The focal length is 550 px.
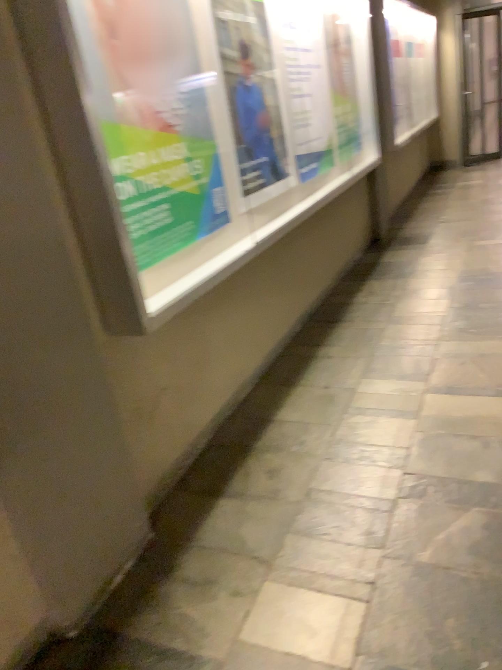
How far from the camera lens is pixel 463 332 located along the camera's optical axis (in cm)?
318

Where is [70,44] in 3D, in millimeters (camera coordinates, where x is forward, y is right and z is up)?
(1579, -511, 806)

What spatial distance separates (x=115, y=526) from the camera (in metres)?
1.83

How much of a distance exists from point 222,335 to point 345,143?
95.3 inches

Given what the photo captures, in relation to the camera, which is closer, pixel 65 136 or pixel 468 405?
pixel 65 136

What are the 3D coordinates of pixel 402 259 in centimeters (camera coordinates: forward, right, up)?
(474, 131, 59)

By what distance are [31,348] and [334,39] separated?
3.61 meters

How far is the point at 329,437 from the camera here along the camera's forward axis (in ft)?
8.03

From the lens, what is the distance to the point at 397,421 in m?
2.47

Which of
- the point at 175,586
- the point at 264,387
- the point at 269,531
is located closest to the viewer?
the point at 175,586

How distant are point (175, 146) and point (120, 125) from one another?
35 centimetres

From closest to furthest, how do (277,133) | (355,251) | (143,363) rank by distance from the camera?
(143,363)
(277,133)
(355,251)

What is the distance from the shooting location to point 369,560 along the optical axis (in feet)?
5.78

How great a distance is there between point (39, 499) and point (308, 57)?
3.19 metres

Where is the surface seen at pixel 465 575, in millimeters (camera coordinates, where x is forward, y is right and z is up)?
(1642, 639, -735)

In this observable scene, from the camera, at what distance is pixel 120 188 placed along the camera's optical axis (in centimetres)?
183

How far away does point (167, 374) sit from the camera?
2.24 m

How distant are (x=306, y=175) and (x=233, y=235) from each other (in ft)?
3.95

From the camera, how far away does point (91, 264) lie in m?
1.84

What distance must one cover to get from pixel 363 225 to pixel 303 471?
3.22 meters

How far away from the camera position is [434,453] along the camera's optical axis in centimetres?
221

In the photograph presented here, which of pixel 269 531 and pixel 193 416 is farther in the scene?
pixel 193 416

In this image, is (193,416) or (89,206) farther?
(193,416)
